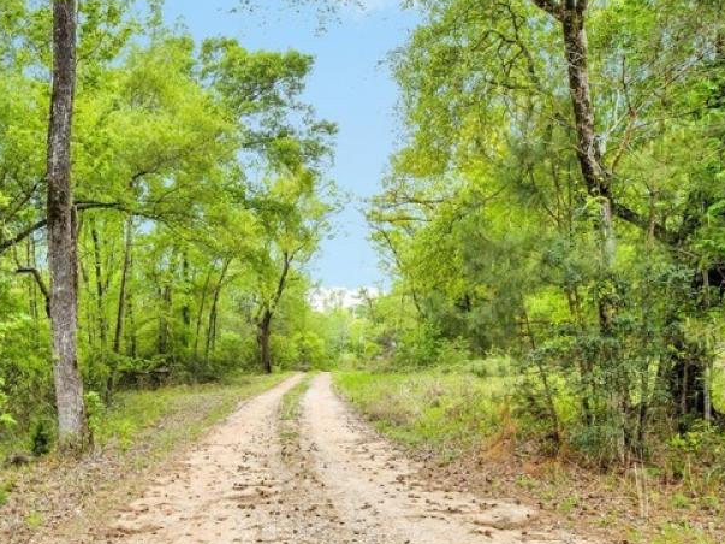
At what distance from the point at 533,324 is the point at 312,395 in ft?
43.9

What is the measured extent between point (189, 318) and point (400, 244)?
1110cm

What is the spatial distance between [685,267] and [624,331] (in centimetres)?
98

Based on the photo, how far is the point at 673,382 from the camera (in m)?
9.03

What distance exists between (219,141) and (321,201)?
1896 cm

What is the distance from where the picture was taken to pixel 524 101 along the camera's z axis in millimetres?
12126

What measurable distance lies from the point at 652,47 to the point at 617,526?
21.5 ft

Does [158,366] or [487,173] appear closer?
[487,173]

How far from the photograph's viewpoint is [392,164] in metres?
18.7

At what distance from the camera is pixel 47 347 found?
1287 cm

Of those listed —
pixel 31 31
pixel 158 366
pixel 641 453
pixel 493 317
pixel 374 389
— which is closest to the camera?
pixel 641 453

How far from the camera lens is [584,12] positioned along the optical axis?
10.5 m

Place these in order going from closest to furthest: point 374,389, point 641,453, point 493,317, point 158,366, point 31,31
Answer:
point 641,453 → point 493,317 → point 31,31 → point 374,389 → point 158,366

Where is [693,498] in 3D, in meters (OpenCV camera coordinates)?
(3.68, 2.66, 7.15)

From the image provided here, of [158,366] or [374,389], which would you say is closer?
[374,389]

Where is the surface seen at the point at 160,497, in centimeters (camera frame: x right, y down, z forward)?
(-263, 292, 689)

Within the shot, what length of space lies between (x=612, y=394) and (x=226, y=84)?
17848 millimetres

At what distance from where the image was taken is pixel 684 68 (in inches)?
378

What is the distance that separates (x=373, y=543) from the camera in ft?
17.8

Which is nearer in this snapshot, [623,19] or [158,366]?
[623,19]

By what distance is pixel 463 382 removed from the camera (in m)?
14.4

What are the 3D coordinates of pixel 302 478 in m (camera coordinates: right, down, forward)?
(-0.90, 3.03, 8.15)

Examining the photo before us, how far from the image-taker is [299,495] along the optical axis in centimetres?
721
